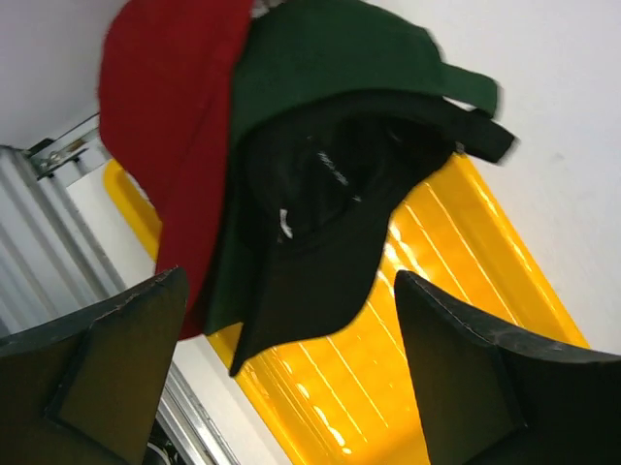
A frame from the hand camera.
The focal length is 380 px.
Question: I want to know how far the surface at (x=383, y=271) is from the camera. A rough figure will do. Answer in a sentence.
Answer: The distance from the camera to the surface at (x=383, y=271) comes out to 35 cm.

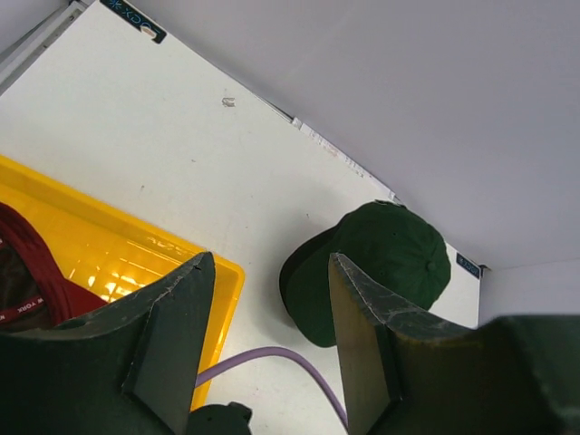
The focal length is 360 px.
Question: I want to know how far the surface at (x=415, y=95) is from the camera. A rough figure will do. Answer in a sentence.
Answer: The distance from the camera to the surface at (x=415, y=95) comes out to 64 cm.

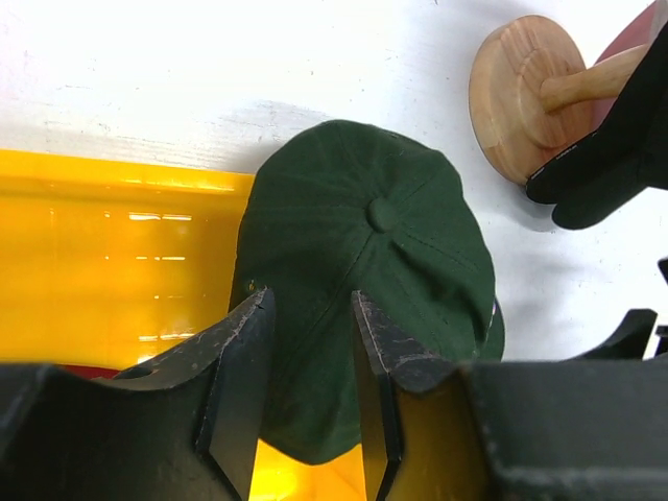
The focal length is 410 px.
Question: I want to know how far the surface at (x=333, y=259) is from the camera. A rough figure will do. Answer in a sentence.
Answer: The distance from the camera to the surface at (x=333, y=259) comes out to 17 cm.

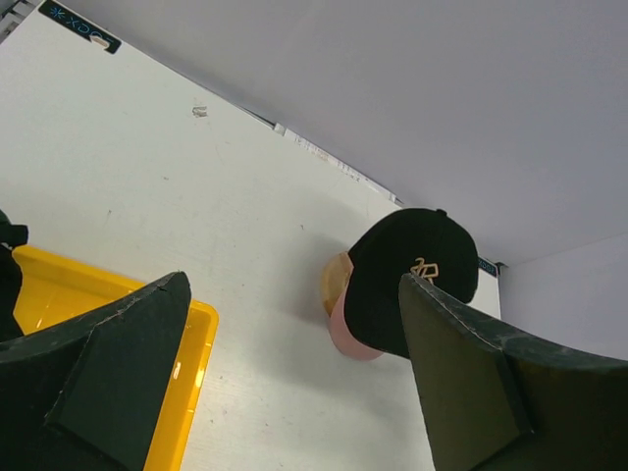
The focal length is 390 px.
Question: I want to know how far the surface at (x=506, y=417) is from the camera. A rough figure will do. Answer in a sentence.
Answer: The distance from the camera to the surface at (x=506, y=417) comes out to 7 cm.

